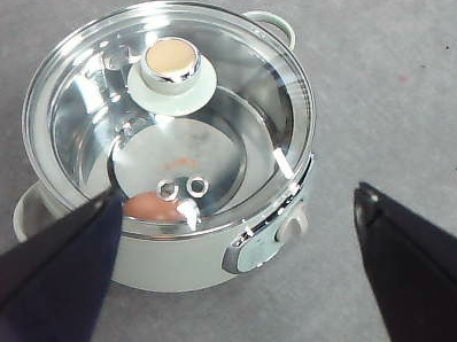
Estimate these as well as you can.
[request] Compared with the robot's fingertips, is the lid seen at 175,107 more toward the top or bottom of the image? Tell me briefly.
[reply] The lid seen at 175,107 is nearer the top of the image than the robot's fingertips.
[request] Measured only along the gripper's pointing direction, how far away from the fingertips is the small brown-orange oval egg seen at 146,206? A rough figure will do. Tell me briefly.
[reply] 0.25 meters ahead.
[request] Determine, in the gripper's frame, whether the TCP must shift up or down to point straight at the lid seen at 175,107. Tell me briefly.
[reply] You'd move down.
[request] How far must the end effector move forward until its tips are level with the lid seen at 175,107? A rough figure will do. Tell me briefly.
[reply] Looks like 0.25 meters.
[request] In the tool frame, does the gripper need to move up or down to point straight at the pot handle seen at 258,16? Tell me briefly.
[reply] Go down.
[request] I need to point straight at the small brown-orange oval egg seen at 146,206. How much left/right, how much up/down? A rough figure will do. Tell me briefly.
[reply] It needs 0.07 meters left and 0.16 meters down.
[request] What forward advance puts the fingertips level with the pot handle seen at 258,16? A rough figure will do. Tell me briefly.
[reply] It's 0.41 meters.
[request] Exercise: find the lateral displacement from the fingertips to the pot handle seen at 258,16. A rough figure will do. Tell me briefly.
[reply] From here, 0.02 meters right.
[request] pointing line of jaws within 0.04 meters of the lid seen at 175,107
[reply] No
